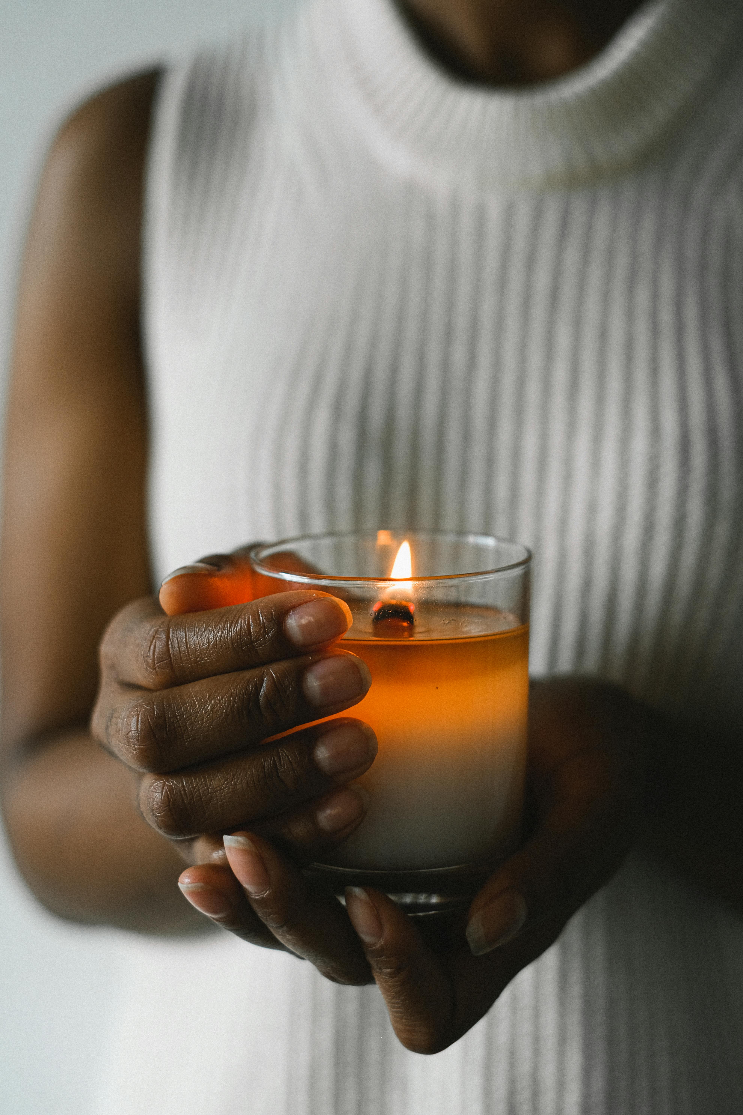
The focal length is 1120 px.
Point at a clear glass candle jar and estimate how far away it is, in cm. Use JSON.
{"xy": [426, 701], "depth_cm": 29.0}
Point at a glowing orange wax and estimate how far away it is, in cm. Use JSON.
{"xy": [442, 740], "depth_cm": 29.6}
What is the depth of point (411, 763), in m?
0.296
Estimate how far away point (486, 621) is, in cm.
29.6
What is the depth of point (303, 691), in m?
0.278
